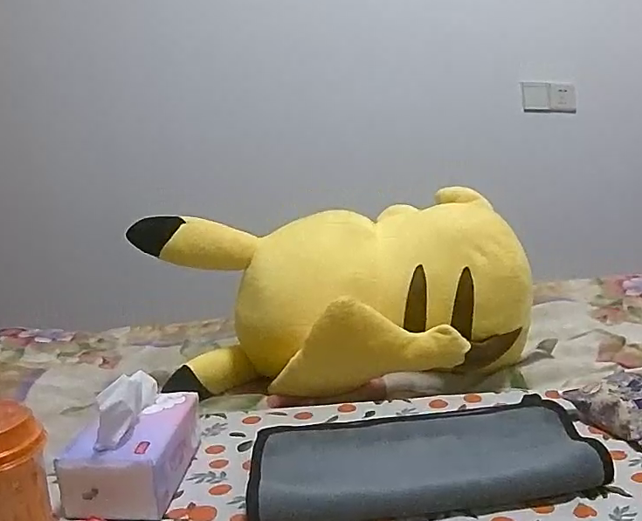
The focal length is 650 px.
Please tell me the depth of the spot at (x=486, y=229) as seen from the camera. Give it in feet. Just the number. 2.6
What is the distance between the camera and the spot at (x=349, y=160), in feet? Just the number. 6.0
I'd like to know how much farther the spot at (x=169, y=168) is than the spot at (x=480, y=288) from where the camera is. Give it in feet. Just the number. 3.4
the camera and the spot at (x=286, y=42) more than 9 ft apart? No
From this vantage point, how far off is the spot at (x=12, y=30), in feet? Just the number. 5.6
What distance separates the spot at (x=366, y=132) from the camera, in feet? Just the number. 5.9
